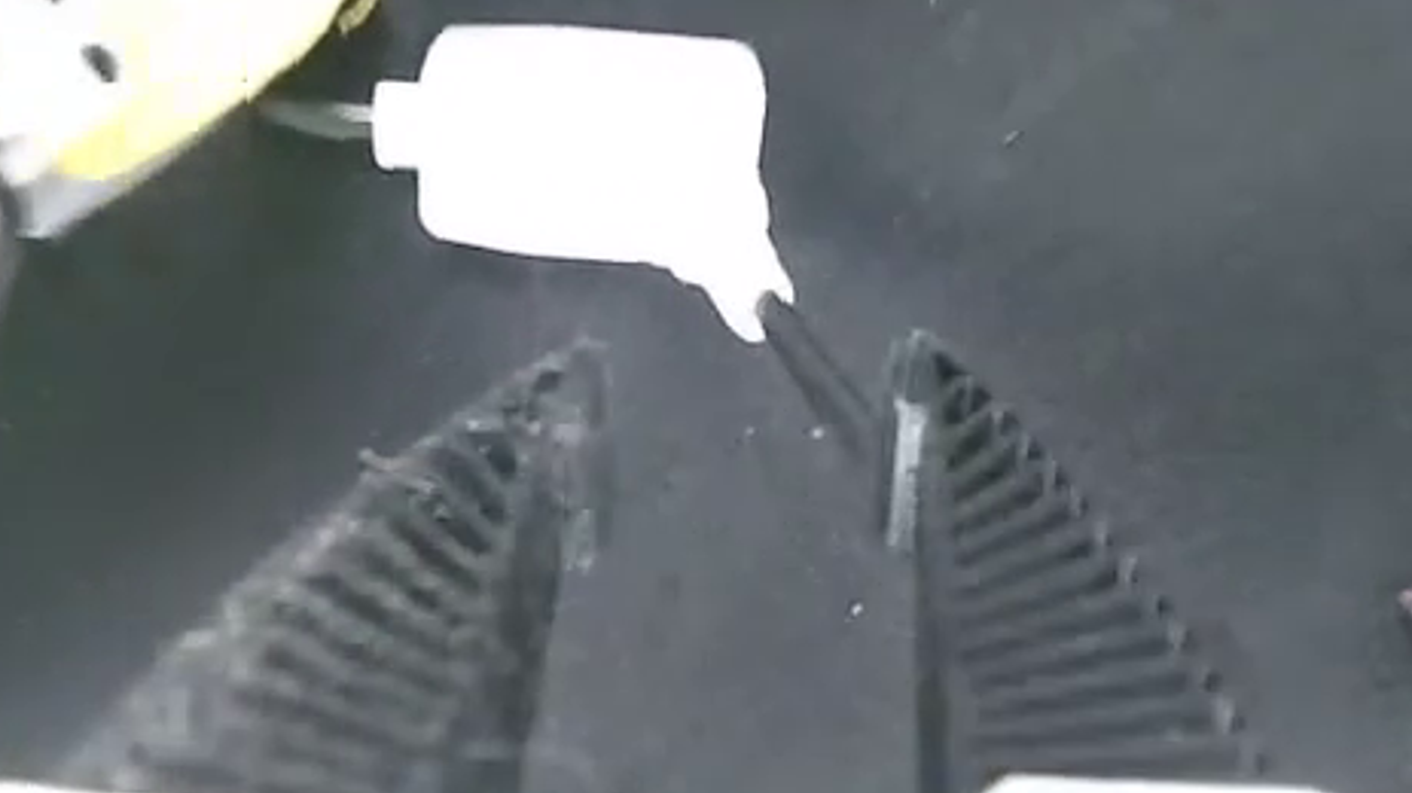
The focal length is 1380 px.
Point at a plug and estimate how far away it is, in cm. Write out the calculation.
Position in the image: (577, 138)
Edges: (562, 257), (635, 34)
Size in pixels = √((635 - 562)² + (257 - 34)²) = 235 px
Real size ≈ 3.5 cm
Distance = focal length × real size / size in pixels = 1380 × 3.5 / 235 = 20.6 cm
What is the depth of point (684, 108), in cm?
19.8
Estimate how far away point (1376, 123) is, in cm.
22.3
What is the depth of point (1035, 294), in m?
0.23
